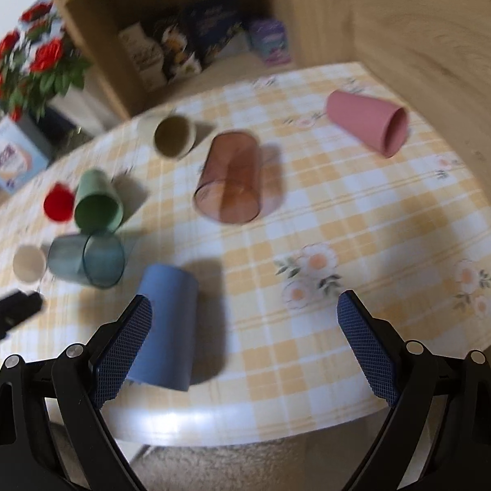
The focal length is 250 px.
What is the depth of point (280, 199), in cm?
28.7
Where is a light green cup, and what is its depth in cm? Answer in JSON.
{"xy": [98, 204], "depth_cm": 33.7}
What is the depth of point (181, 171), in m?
0.36
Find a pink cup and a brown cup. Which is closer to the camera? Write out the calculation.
Pink cup: pixel (376, 121), depth ≈ 24.3 cm
Brown cup: pixel (227, 195), depth ≈ 30.3 cm
Compare the depths: 24.3 < 30.3
Closer: pink cup
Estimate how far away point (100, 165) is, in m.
0.44
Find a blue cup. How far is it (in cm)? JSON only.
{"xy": [163, 361], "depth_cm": 16.7}
